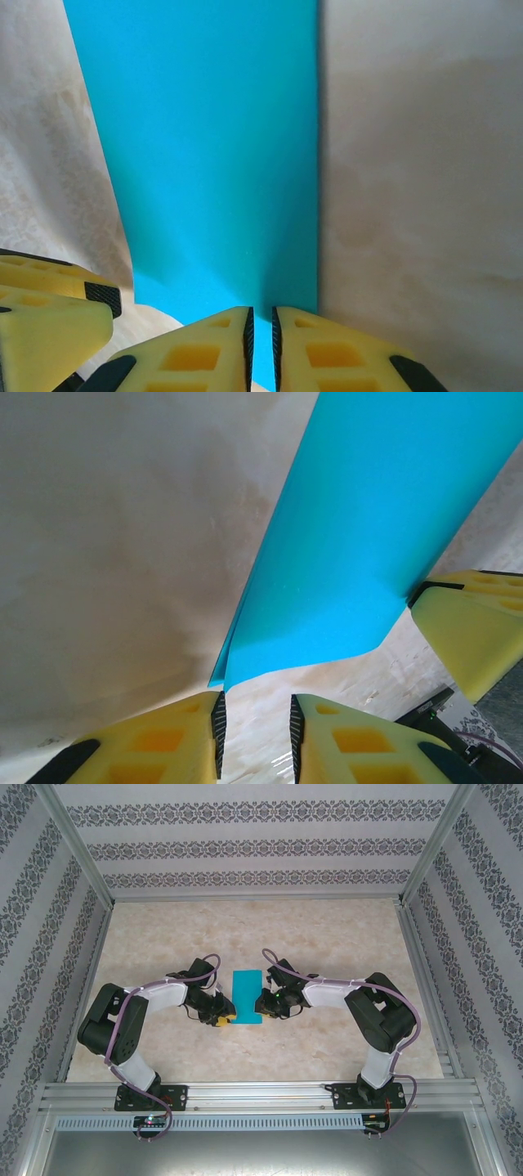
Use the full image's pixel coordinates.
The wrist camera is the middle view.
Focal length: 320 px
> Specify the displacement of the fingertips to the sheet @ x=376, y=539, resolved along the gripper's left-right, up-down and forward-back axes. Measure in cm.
My fingers reach the sheet @ x=376, y=539 once I move 3.8 cm to the right, 4.1 cm up and 3.2 cm forward.
